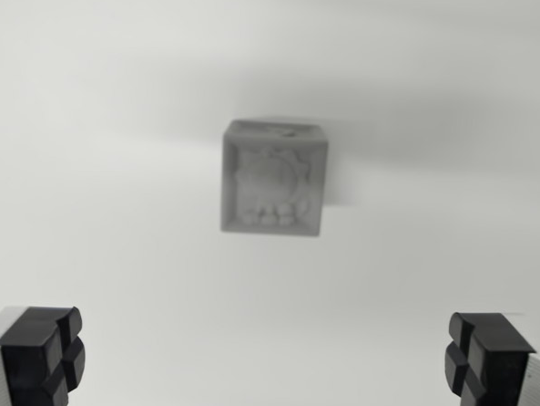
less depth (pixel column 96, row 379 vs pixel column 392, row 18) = pixel column 392, row 18
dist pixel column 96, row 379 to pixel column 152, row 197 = 5.8 inches
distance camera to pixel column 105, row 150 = 11.5 inches
